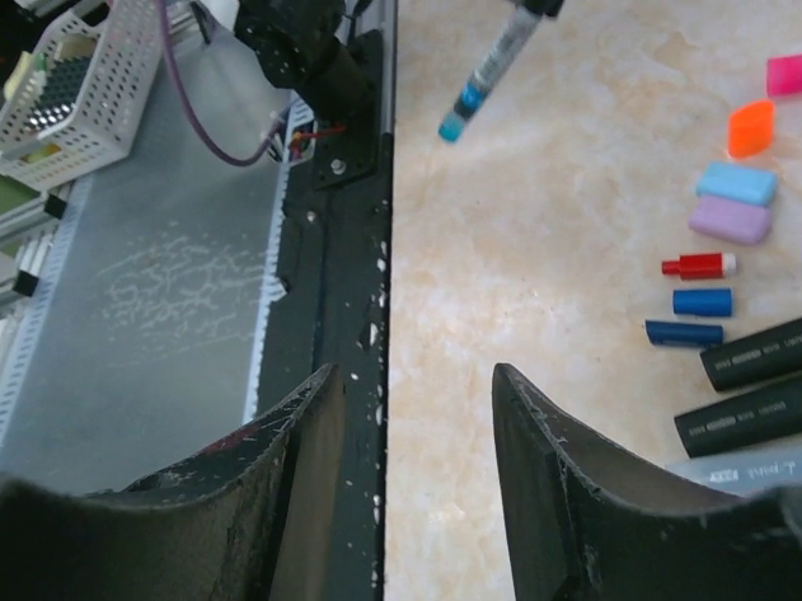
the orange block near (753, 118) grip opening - 2.8 centimetres
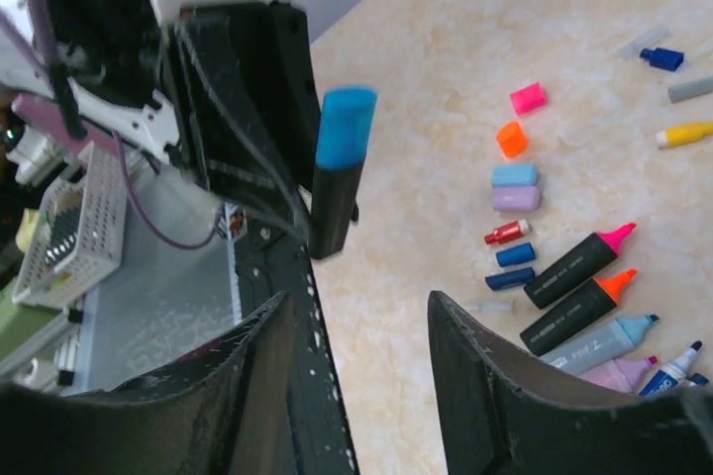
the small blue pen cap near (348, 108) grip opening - 2.2 centimetres
